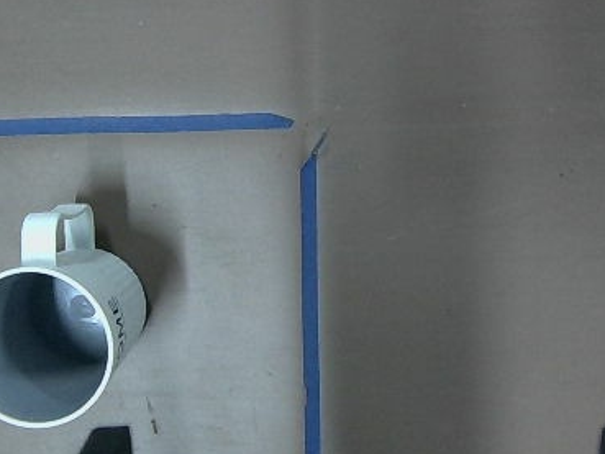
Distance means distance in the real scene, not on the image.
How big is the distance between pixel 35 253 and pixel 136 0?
0.169 metres

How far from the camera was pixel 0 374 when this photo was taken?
0.424 meters

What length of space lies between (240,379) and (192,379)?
0.101ft

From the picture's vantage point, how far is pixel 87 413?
49.7 centimetres

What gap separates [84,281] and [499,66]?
0.274 meters

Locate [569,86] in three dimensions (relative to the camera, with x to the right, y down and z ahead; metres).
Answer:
(0.163, -0.086, 0.465)

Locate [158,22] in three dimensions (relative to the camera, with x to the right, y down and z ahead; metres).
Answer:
(-0.088, -0.126, 0.460)

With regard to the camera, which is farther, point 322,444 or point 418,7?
point 322,444

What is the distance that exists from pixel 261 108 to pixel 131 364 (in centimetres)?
18.4

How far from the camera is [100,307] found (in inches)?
15.33

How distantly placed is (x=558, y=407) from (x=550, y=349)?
38mm

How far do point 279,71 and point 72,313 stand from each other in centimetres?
20.2

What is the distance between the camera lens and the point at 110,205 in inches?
18.78

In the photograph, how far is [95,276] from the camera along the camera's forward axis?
419 mm

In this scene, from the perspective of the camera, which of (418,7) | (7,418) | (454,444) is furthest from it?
(454,444)

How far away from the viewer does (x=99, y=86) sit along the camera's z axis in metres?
0.466

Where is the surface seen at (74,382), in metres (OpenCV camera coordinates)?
(-0.134, 0.092, 0.448)

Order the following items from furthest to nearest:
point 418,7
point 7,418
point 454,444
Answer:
point 454,444, point 418,7, point 7,418

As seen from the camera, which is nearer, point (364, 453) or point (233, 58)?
point (233, 58)

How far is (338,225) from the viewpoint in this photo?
18.78 inches

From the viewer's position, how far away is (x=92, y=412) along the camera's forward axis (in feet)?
1.629

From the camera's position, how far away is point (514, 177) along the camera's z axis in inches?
18.60

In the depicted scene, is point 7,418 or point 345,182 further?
point 345,182
